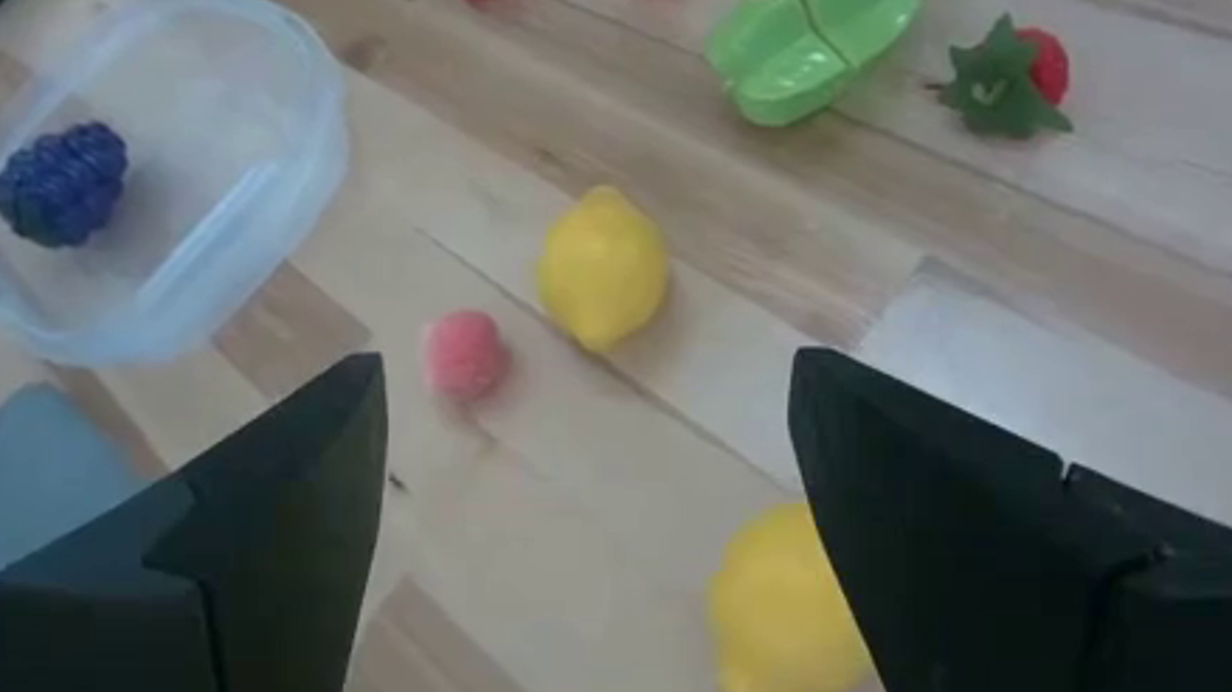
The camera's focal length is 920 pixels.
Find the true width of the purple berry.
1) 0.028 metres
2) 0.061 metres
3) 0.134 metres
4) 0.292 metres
2
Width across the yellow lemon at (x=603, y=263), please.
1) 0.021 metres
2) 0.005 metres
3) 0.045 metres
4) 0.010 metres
3
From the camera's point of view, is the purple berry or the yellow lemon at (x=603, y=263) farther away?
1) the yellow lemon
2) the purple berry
2
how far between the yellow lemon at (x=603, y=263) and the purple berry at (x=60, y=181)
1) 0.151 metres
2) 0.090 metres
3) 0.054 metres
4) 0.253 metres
4
